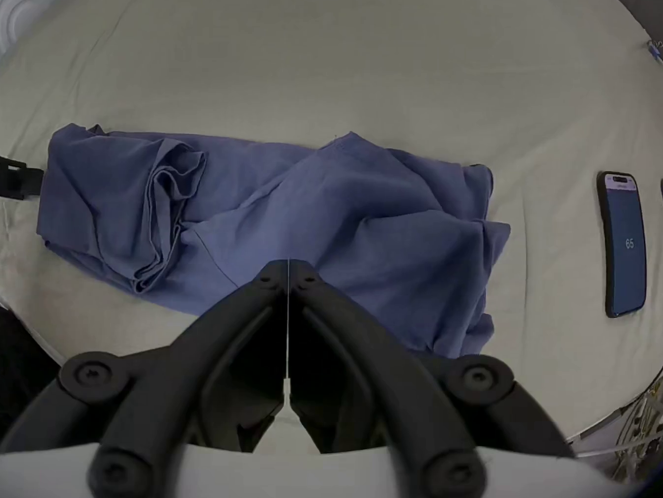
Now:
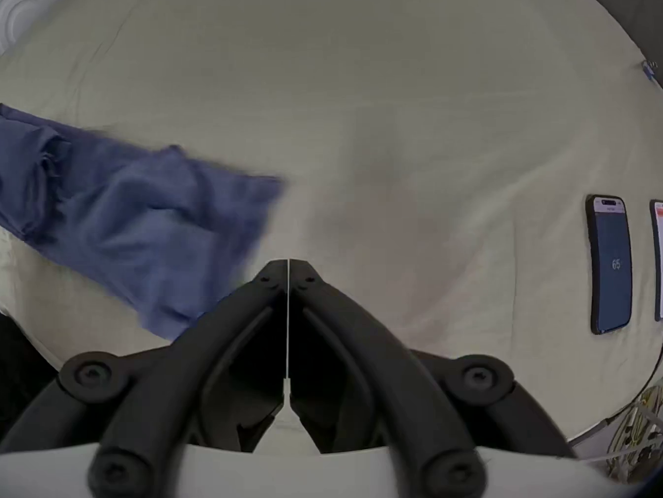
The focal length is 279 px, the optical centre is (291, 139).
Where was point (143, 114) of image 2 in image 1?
[142, 100]
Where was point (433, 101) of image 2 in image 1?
[435, 77]
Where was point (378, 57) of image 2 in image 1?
[378, 35]
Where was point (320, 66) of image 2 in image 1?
[319, 46]
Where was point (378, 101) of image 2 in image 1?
[379, 78]
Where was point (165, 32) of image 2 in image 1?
[164, 21]
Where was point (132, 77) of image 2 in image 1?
[132, 65]
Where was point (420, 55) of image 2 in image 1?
[421, 33]
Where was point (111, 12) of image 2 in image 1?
[111, 6]
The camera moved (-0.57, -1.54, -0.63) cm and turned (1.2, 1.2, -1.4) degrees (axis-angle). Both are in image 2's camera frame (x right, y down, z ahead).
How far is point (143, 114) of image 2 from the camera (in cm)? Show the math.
Match in image 1: (142, 100)
Lens distortion: too large to triangulate
Estimated depth ≈ 32.2 cm
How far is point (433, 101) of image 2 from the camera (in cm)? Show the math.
Match in image 1: (435, 77)
Lens distortion: too large to triangulate
Estimated depth ≈ 27.8 cm
